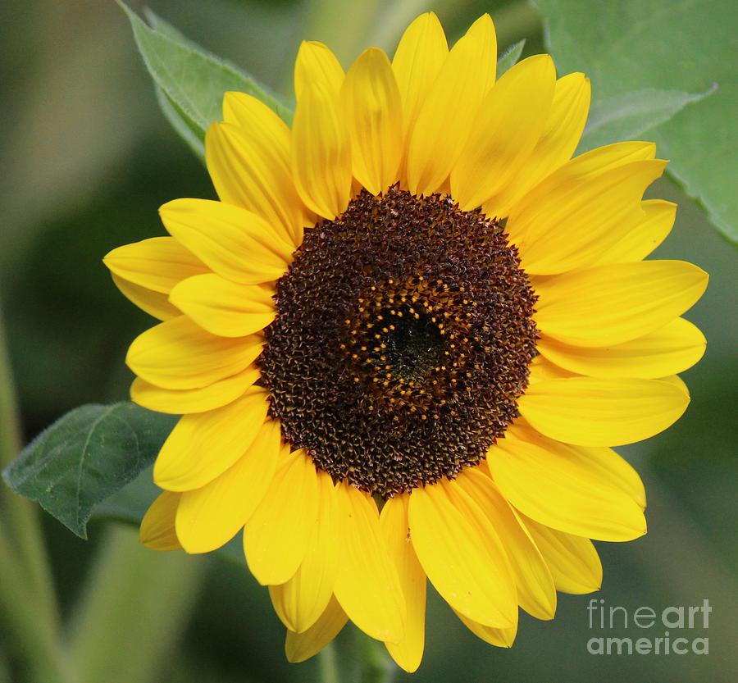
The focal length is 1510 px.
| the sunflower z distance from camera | 33.5 centimeters |
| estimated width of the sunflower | 14.1 centimeters |
